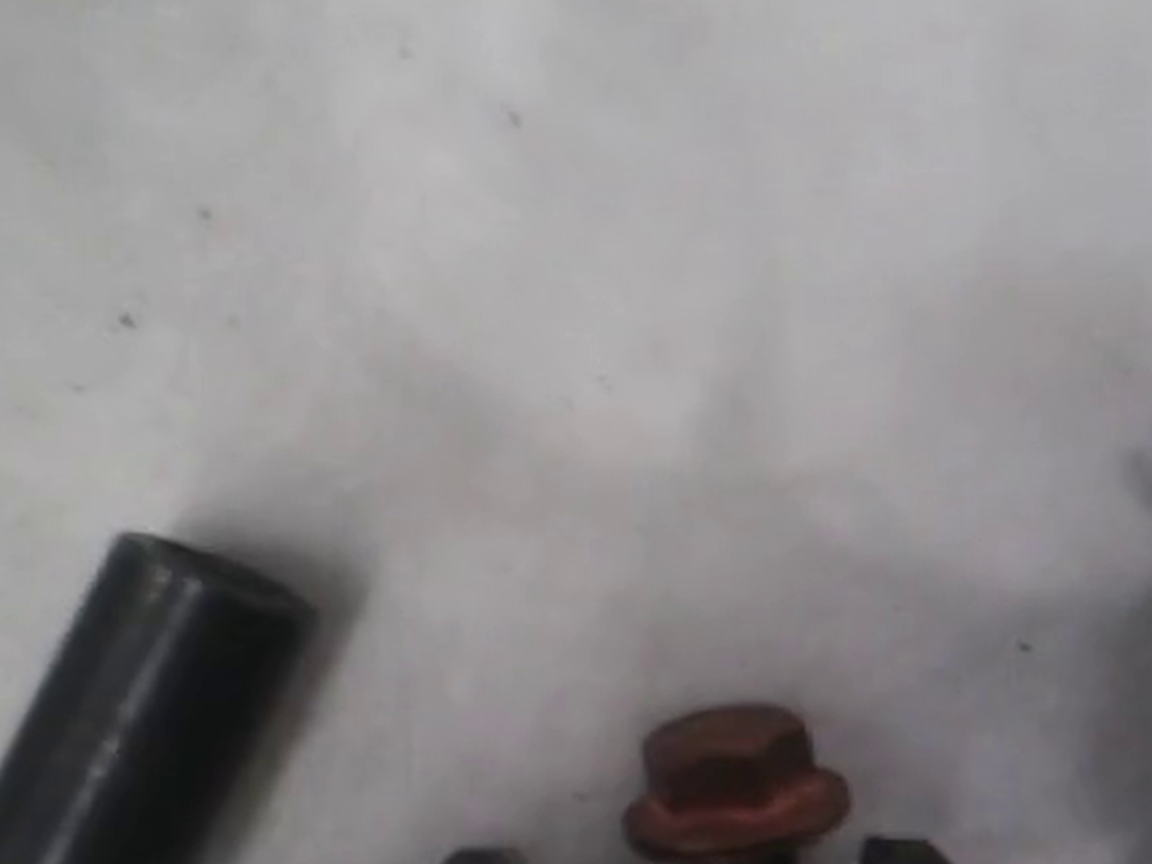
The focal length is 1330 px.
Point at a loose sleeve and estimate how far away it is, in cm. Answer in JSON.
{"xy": [119, 754], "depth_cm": 10.4}
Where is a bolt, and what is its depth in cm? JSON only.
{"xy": [738, 784], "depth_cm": 11.5}
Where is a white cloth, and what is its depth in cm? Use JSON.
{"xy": [703, 278], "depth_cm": 12.3}
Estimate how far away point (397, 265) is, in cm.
11.9
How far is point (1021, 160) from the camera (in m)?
0.130
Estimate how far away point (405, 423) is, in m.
0.118
